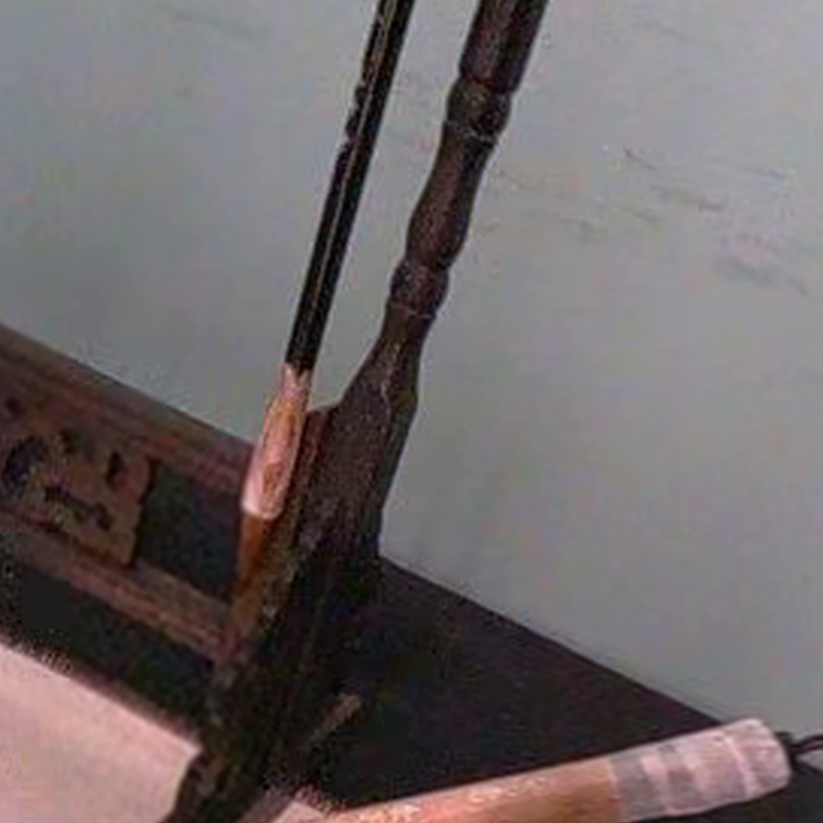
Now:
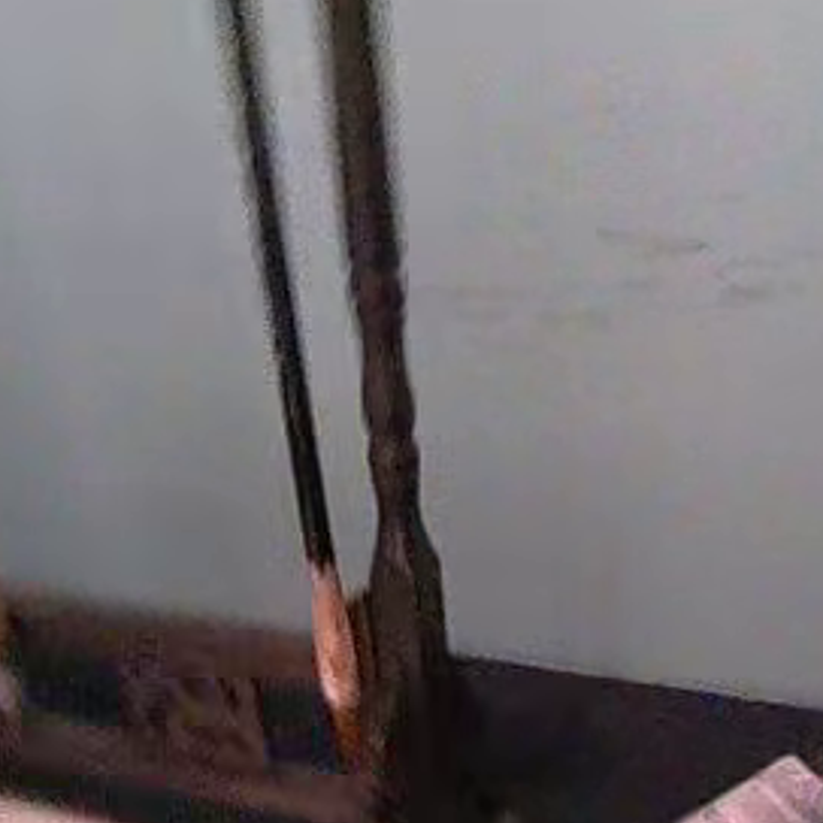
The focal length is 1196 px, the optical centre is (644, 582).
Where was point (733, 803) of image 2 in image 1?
[691, 747]
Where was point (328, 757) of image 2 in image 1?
[206, 574]
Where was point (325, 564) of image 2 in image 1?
[302, 368]
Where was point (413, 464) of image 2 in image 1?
[436, 301]
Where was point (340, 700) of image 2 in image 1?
[257, 516]
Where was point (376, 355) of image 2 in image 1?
[448, 175]
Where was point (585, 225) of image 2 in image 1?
[613, 141]
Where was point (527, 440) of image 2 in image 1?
[467, 329]
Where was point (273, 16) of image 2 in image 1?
out of view
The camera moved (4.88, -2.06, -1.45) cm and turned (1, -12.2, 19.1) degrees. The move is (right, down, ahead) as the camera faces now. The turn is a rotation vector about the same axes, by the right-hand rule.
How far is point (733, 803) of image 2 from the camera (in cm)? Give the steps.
In image 1: (691, 747)
Lens distortion: small
Corrected for the turn = (691, 747) rotated by (-1, 12.2, -19.1) degrees = (1006, 706)
Parallax in x = 1006 - 733 = 273 px
Pixels from centre = 1006 - 644 = 362 px
Depth = (focal length * move right - pixels from centre * move ahead) / parallax = (1196 * 4.88 - 362 * (-1.45)) / 273 = (5836.48 - (-524.9)) / 273 = 6361.38 / 273 = 23.3 cm
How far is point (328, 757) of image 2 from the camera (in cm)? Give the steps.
In image 1: (206, 574)
Lens distortion: small
Corrected for the turn = (206, 574) rotated by (-1, 12.2, -19.1) degrees = (497, 690)
Parallax in x = 497 - 328 = 169 px
Pixels from centre = 497 - 644 = -147 px
Depth = (focal length * move right - pixels from centre * move ahead) / parallax = (1196 * 4.88 - (-147) * (-1.45)) / 169 = (5836.48 - 213.15) / 169 = 5623.33 / 169 = 33.3 cm
